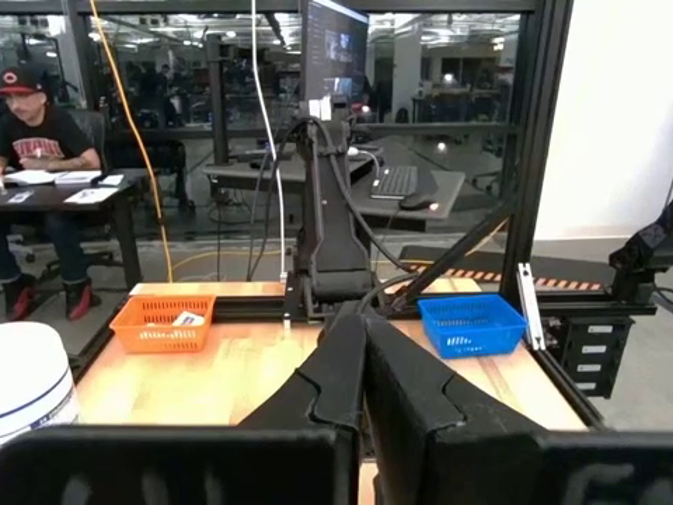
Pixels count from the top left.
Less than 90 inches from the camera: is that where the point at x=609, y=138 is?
No.
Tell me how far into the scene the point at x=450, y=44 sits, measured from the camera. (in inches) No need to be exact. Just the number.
129
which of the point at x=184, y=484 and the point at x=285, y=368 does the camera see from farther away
point at x=285, y=368
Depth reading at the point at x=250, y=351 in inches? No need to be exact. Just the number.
29
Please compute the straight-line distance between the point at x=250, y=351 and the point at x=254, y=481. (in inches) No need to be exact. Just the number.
29
